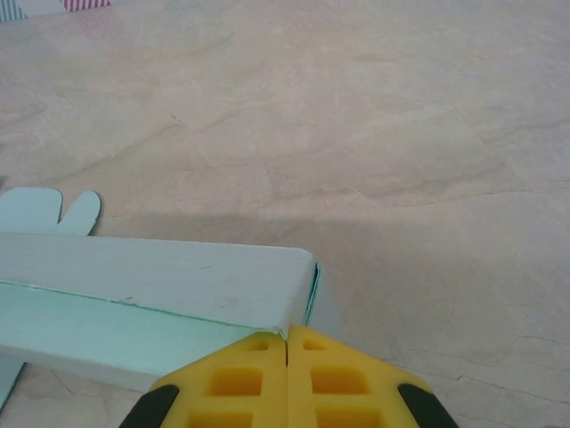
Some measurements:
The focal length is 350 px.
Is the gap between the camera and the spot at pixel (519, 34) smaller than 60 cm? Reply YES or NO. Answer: YES
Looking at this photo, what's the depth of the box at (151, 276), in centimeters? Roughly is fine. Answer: It's 12 cm away.
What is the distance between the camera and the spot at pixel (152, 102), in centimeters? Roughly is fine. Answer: 36 cm.
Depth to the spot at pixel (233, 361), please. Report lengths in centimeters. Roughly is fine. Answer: Around 7 cm.
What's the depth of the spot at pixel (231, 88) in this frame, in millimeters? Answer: The depth is 343 mm.
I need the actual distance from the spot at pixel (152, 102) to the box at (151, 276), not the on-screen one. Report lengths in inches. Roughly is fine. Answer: Close to 12 in.
